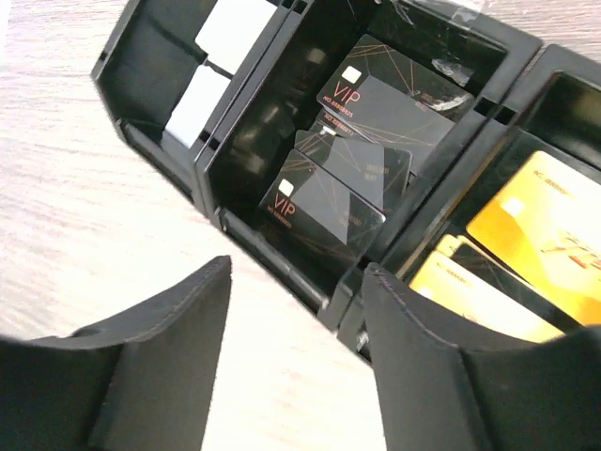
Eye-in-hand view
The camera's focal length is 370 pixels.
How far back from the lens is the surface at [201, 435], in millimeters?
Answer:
110 millimeters.
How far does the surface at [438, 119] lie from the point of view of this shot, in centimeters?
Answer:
21.5 centimeters.
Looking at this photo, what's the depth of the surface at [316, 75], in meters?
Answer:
0.233 meters.
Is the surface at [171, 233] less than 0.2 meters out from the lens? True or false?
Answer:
False.
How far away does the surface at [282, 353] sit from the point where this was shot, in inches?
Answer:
10.8 inches.
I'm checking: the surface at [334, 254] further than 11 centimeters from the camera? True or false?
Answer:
True.
